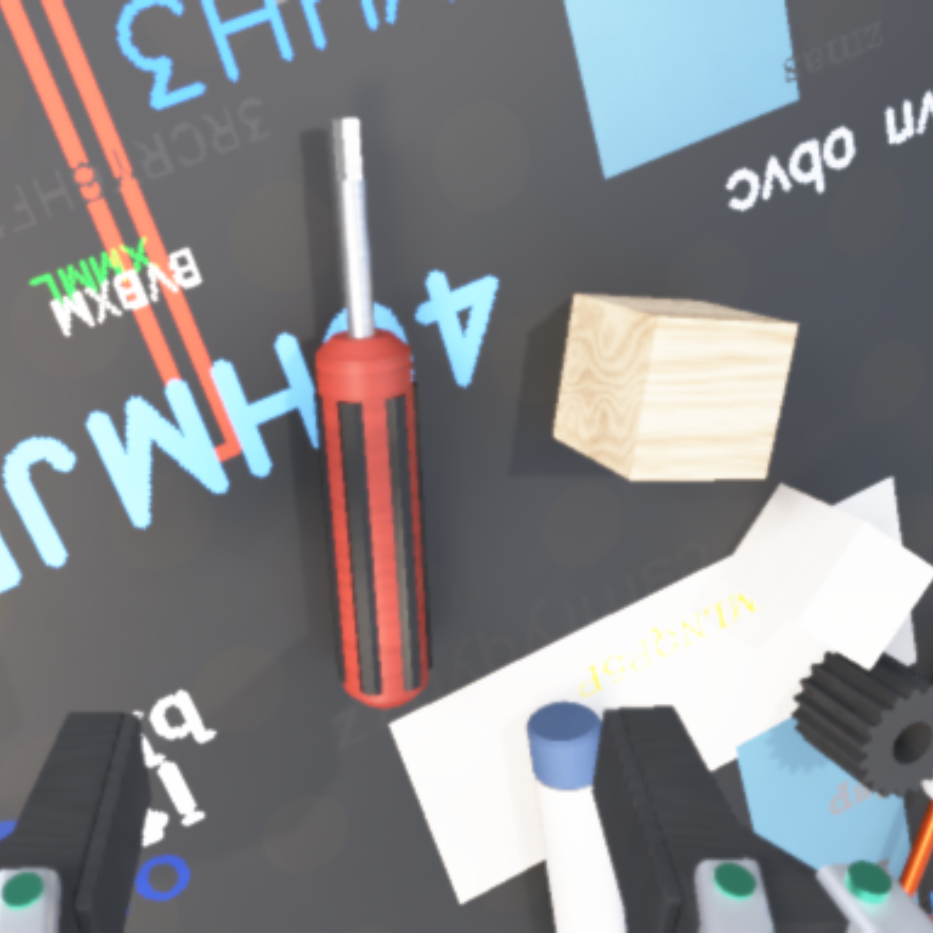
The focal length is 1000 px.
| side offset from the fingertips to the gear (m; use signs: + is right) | +0.12 |
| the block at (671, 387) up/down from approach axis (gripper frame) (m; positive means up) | +0.03 |
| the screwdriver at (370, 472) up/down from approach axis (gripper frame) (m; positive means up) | +0.02 |
